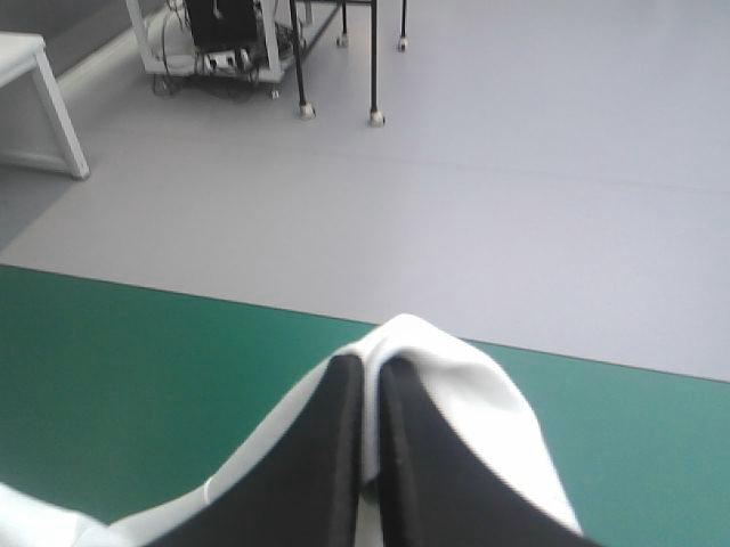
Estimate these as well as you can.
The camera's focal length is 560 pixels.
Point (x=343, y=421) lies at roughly 0.09 metres from the camera.
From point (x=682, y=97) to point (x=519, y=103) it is 0.76 metres.
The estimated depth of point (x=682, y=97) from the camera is 2.67 metres.
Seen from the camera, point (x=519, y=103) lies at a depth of 2.67 metres.
